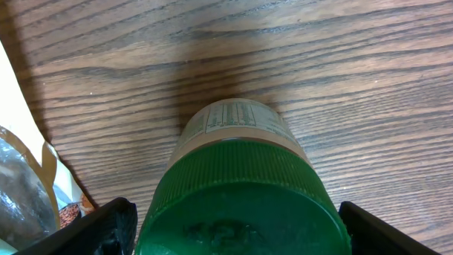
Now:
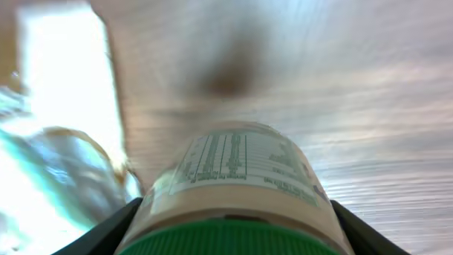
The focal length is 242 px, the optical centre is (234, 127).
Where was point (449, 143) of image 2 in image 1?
out of view
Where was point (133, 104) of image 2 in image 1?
[40, 60]
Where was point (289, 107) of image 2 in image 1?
[264, 47]
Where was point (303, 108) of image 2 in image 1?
[283, 47]
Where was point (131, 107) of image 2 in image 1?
[38, 64]
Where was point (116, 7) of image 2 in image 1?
out of view
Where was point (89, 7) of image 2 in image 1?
out of view
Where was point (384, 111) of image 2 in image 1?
[392, 45]
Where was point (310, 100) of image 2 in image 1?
[292, 35]
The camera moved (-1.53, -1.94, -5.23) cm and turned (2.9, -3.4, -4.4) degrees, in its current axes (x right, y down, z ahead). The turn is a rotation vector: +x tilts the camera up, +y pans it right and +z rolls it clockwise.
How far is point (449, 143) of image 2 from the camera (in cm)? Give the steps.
Match in image 1: out of view, so can't triangulate
Depth by eye ≈ 18.3 cm
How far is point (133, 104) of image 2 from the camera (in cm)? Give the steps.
Match in image 1: (40, 60)
Lens distortion: small
Without the rotation = (40, 60) rotated by (-2.9, 3.4, 4.4) degrees = (70, 62)
Parallax in x = 70 − 133 = -63 px
Pixels from centre = 70 − 234 = -164 px
Depth = (focal length × move right − pixels from centre × move ahead) ÷ parallax = (242 × (-1.53) − (-164) × (-5.23)) ÷ (-63) = (-370.26 − 857.72) ÷ (-63) = -1227.98 ÷ (-63) = 19.5 cm
